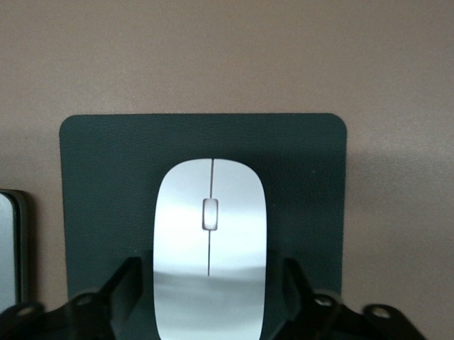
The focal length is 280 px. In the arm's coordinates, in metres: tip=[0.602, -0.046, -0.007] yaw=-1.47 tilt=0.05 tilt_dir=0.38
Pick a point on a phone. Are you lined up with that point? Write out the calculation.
Phone: pixel (13, 205)
Spot straight below the gripper: (212, 276)
Error right in the image ≈ -0.106 m
Error up in the image ≈ 0.048 m
Image right, in the arm's axes = (cos(yaw), sin(yaw)) = (cos(-1.47), sin(-1.47)) = (0.101, -0.995)
Image up, in the arm's axes = (-sin(yaw), cos(yaw)) = (0.995, 0.101)
Move = error right × image right + error up × image up = -0.106 × (0.101, -0.995) + 0.048 × (0.995, 0.101) = (0.037, 0.110) m
Goal = tip + move = (0.602, -0.046) + (0.037, 0.110) = (0.639, 0.064) m
Distance to move = √(0.037² + 0.110²) = 0.116 m
Lined up (within 0.02 m)? 0.116 ≥ 0.02, so no
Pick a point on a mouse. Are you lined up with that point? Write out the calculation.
Mouse: pixel (210, 230)
Spot straight below the gripper: (212, 276)
Error right in the image ≈ 0.002 m
Error up in the image ≈ 0.034 m
Image right, in the arm's axes = (cos(yaw), sin(yaw)) = (cos(-1.47), sin(-1.47)) = (0.101, -0.995)
Image up, in the arm's axes = (-sin(yaw), cos(yaw)) = (0.995, 0.101)
Move = error right × image right + error up × image up = 0.002 × (0.101, -0.995) + 0.034 × (0.995, 0.101) = (0.034, 0.001) m
Goal = tip + move = (0.602, -0.046) + (0.034, 0.001) = (0.636, -0.045) m
Distance to move = √(0.034² + 0.001²) = 0.034 m
Lined up (within 0.02 m)? 0.034 ≥ 0.02, so no
